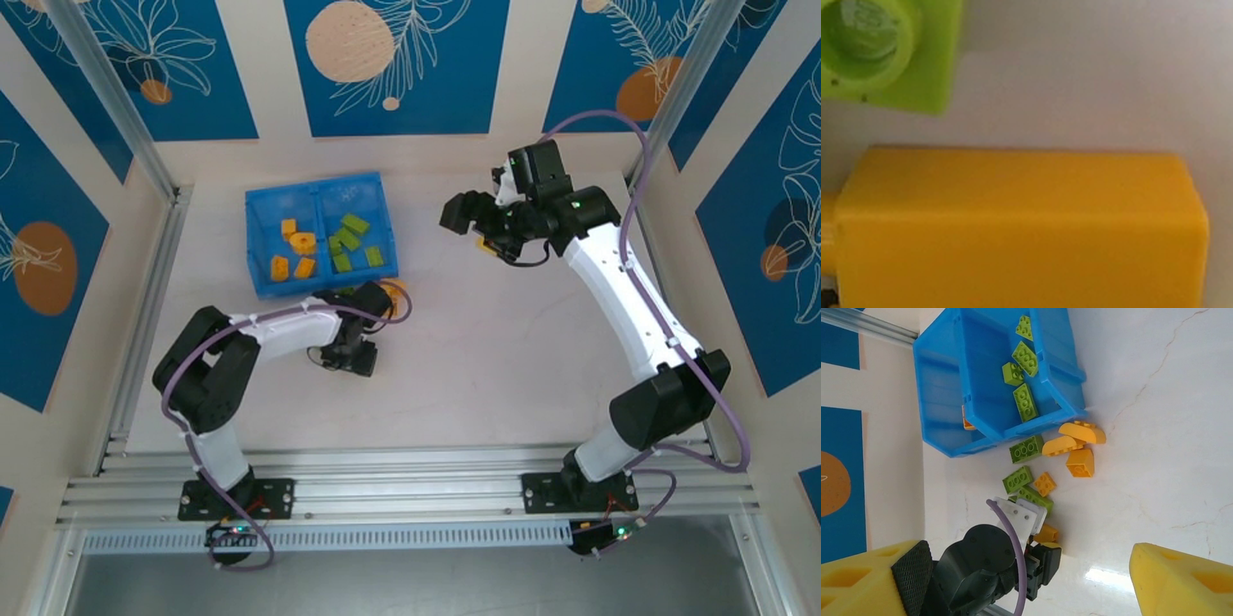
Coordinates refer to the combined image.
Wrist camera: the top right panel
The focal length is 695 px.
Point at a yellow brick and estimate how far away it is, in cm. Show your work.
Pixel: (1022, 254)
Edge pixels: (839, 291), (1200, 303)
Size in pixels = √((1200 − 839)² + (303 − 291)²) = 361 px
Physical size ≈ 3.7 cm
Depth = focal length × physical size / size in pixels = 695 × 3.7 / 361 = 7.1 cm
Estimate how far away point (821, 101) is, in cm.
8.2
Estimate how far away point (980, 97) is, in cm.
8.0
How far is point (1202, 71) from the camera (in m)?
0.078
